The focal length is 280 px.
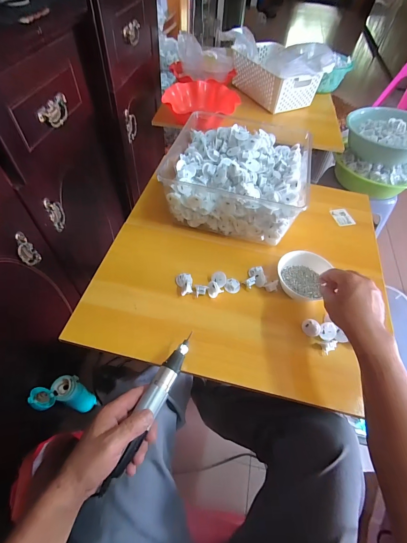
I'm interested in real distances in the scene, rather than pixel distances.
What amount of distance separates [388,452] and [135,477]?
1.064ft

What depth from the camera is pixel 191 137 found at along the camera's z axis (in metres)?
0.664

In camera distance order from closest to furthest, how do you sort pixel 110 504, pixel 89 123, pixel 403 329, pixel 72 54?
pixel 110 504 < pixel 72 54 < pixel 89 123 < pixel 403 329

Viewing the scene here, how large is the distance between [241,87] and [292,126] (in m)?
0.239

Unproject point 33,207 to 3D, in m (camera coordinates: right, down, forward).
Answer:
(-0.337, -0.128, 0.547)

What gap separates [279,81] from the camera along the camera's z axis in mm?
815

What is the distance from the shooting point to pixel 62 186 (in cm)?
61.9

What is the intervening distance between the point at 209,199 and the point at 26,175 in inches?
13.83

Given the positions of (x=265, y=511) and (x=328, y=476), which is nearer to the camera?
(x=328, y=476)

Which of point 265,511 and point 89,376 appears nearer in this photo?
point 265,511

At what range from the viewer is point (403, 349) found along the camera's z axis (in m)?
0.799

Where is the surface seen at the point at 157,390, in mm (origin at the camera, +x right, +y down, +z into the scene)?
(-65, 169, 390)

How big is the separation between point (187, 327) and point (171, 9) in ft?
5.157

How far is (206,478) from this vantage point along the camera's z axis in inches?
31.09

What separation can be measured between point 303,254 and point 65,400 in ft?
2.231

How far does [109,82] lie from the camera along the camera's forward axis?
0.646 meters

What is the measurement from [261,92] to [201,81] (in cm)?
20.2

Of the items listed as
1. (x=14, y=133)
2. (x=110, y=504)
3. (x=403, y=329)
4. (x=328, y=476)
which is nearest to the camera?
(x=110, y=504)

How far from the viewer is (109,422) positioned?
353 mm

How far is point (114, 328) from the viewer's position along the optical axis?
0.500 m

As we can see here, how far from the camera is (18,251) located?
52.6 cm

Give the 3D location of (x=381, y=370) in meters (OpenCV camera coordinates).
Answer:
(0.226, 0.125, 0.350)

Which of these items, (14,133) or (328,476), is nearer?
(328,476)
